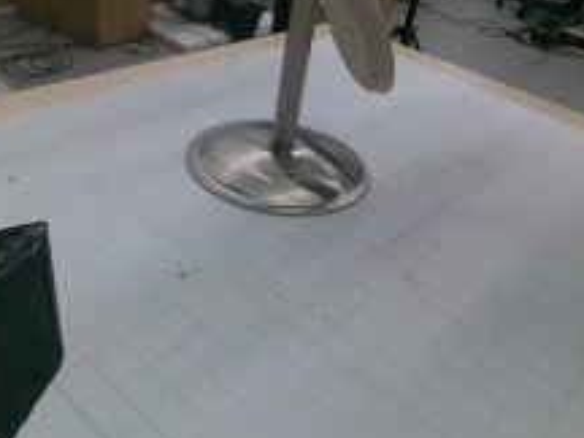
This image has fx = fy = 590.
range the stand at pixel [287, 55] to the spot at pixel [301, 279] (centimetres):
16.8
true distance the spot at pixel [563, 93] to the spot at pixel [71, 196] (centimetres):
270.7
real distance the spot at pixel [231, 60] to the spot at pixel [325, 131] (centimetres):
17.7
